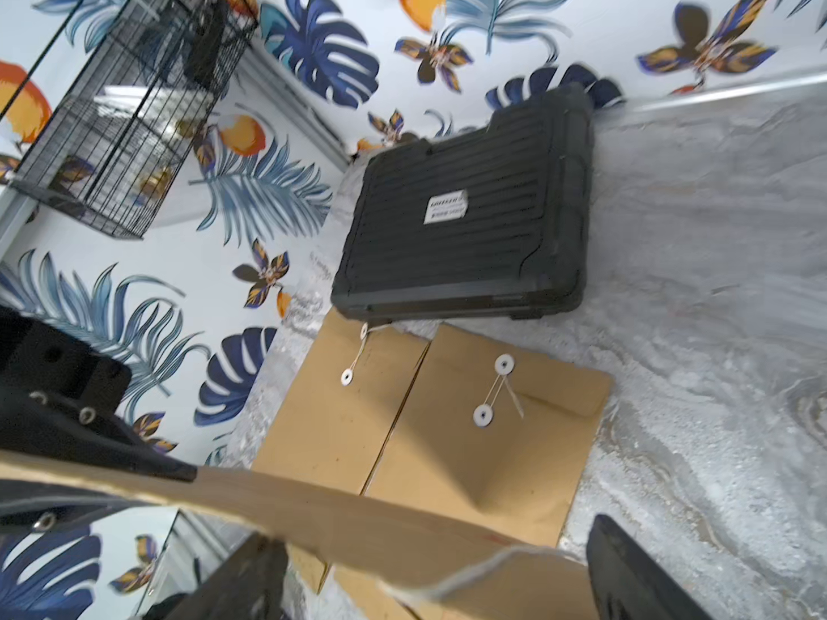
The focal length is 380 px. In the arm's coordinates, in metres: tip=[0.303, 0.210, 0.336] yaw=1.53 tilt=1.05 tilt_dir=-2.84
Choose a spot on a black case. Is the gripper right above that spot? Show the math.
Black case: pixel (496, 263)
Going straight down, the gripper lands at: (623, 542)
Offset right in the image ~ -0.073 m
Offset up in the image ~ 0.265 m
Image right, in the arm's axes = (cos(yaw), sin(yaw)) = (cos(1.53), sin(1.53)) = (0.041, 0.999)
Image up, in the arm's axes = (-sin(yaw), cos(yaw)) = (-0.999, 0.041)
Move = offset right * image right + offset up * image up = -0.073 * (0.041, 0.999) + 0.265 * (-0.999, 0.041) = (-0.268, -0.062) m
New position = tip + move = (0.303, 0.210) + (-0.268, -0.062) = (0.035, 0.148) m
Distance to move = sqrt((-0.268)**2 + (-0.062)**2) = 0.275 m
Lined up (within 0.02 m)? 0.275 >= 0.02, so no
